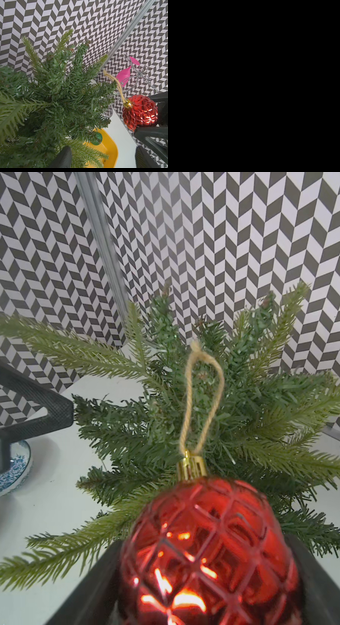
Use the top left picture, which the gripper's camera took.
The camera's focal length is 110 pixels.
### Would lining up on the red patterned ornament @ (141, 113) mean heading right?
yes

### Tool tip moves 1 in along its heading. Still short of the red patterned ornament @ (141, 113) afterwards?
yes

